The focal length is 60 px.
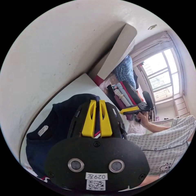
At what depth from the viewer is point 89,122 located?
7.3cm

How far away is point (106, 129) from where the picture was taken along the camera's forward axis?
0.214ft

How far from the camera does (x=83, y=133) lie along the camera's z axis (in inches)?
2.38

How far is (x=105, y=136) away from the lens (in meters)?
0.06

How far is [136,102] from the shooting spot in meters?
0.48

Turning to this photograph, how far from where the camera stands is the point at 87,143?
0.150ft

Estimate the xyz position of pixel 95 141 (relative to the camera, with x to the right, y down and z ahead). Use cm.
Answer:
(-0.3, 4.1, 4.8)

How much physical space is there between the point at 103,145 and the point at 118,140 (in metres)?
0.02

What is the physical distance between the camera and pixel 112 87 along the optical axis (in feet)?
1.96

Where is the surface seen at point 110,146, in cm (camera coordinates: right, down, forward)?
(1.1, 4.4, 4.3)

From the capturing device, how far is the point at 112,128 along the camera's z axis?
0.07m

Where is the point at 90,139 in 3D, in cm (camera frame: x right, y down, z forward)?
(-0.8, 4.0, 4.9)

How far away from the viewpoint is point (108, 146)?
0.141ft
